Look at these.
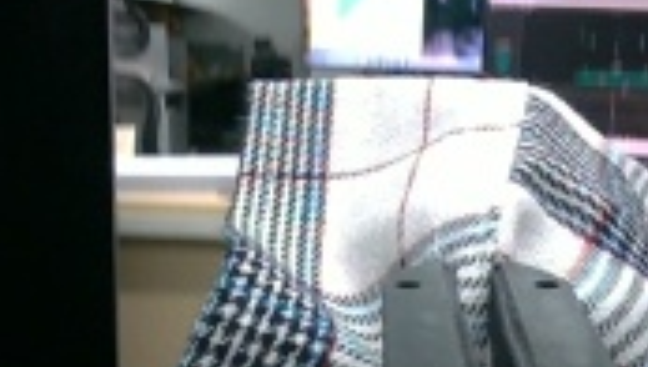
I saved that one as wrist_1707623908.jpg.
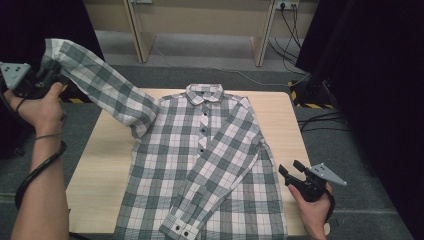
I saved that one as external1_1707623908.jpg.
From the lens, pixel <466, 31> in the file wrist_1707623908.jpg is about 16.0 ft away.
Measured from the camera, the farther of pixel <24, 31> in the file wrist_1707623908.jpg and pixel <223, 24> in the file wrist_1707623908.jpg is pixel <223, 24> in the file wrist_1707623908.jpg.
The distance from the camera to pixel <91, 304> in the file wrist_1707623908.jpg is 4.1 ft.
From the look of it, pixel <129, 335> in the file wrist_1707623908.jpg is 5.4 ft from the camera.
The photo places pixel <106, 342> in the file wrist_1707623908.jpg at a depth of 4.2 ft.
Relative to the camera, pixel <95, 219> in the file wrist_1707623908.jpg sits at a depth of 4.1 ft.
